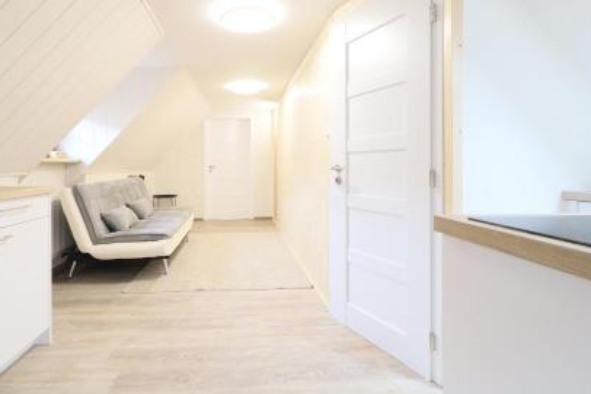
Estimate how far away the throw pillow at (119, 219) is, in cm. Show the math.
Opposite edges: (105, 223), (135, 214)
True span ≈ 31.2 cm
Span in pixels = √((135 - 105)² + (223 - 214)²) = 31 px
Focal length ≈ 350 px
Distance = focal length × true span / span in pixels = 350 × 31.2 / 31 = 352.3 cm
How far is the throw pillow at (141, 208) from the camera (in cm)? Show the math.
Opposite edges: (131, 200), (147, 217)
True span ≈ 29.0 cm
Span in pixels = √((147 - 131)² + (217 - 200)²) = 23 px
Distance = focal length × true span / span in pixels = 350 × 29.0 / 23 = 441.3 cm
